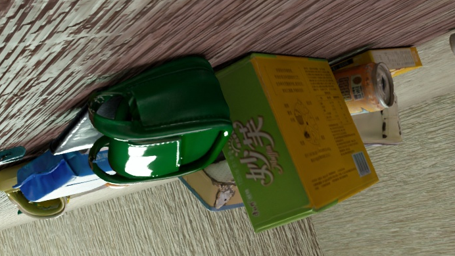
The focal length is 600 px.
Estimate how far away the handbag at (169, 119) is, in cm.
52.3
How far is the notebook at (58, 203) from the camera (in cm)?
103.4
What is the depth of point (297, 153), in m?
0.60
